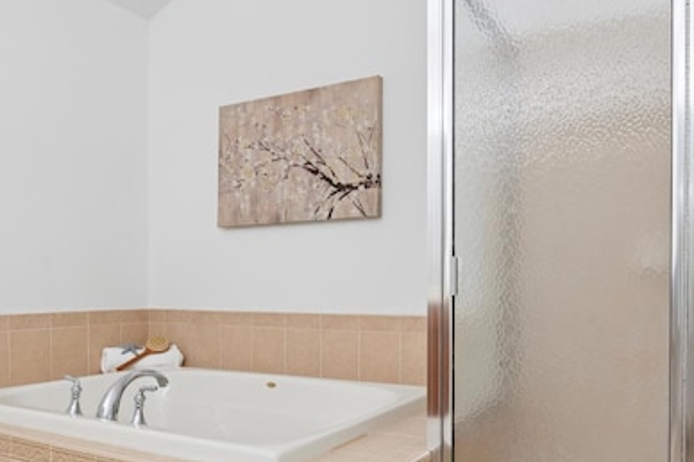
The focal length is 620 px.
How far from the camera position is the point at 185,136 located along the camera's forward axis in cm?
320

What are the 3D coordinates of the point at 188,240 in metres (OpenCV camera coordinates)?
(-0.81, 0.06, 3.15)

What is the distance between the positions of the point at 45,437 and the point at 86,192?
148 cm

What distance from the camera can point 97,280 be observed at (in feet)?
9.81

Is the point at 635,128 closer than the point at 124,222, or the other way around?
the point at 635,128

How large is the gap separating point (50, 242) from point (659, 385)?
250cm

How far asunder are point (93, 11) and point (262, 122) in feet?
3.30

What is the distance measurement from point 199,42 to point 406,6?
1.13 m

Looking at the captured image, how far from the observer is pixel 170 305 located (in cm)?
319

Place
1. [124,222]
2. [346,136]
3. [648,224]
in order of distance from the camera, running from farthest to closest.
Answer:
[124,222] → [346,136] → [648,224]

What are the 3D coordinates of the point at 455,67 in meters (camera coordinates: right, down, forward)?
(0.29, -0.43, 1.71)

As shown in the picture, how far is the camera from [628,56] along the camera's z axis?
1518 mm

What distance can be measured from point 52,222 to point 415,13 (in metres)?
1.83

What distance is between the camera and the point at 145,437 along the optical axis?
1.63 meters

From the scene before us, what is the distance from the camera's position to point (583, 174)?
155 cm

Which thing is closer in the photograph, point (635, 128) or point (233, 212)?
point (635, 128)

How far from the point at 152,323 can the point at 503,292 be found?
2.18 meters

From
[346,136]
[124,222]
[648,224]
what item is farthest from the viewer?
[124,222]

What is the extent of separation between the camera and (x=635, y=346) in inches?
57.4

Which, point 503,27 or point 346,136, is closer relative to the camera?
point 503,27

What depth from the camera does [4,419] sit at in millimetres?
1953

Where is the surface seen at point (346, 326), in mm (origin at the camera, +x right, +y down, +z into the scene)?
(-5, 413, 2622)

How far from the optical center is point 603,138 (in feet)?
5.03
